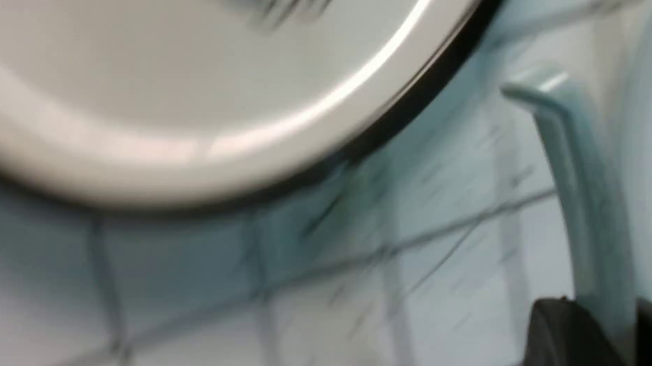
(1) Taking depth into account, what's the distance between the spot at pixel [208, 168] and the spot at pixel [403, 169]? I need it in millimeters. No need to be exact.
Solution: 62
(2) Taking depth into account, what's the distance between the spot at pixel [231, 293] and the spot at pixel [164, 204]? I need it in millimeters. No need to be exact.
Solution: 40
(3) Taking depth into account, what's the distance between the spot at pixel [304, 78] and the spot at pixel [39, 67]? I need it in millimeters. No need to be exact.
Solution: 71
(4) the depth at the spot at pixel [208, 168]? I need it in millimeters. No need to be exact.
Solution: 175
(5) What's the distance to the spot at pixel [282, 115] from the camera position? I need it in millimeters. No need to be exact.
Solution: 183
